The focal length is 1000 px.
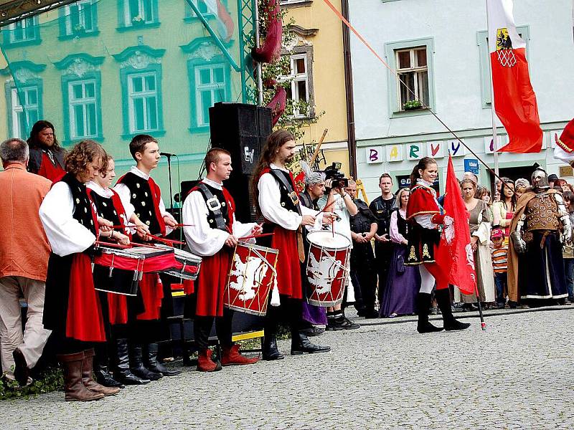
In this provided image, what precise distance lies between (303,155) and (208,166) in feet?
30.4

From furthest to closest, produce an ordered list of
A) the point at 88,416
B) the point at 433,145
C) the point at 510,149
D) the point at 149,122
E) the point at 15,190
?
the point at 433,145, the point at 510,149, the point at 149,122, the point at 15,190, the point at 88,416

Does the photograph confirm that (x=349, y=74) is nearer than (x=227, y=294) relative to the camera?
No

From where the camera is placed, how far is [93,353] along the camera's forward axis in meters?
6.95

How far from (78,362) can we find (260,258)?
1882mm

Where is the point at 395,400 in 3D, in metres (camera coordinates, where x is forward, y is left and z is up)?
(6.01, -0.65, -1.12)

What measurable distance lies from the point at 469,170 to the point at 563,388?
1295 cm

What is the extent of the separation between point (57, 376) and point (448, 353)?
316 centimetres

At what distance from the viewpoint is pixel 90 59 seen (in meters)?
12.8

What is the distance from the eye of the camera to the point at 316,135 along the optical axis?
2645cm

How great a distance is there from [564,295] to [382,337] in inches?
174

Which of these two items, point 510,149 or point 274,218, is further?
point 510,149

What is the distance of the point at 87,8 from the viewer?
1280 cm

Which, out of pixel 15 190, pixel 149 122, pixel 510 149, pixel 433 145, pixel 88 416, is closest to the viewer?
pixel 88 416

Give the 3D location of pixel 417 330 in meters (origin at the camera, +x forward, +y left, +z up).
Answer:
(10.63, -1.38, -1.22)

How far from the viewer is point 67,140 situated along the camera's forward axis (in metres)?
12.8

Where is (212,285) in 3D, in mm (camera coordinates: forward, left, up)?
(8062, 599, -570)

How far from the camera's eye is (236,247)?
8.02 meters

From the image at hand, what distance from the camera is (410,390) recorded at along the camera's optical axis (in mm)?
6367

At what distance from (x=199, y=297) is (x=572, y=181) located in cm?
1745

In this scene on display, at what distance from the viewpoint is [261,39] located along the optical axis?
14516mm

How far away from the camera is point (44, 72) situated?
12.4m

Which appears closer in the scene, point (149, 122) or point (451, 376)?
point (451, 376)
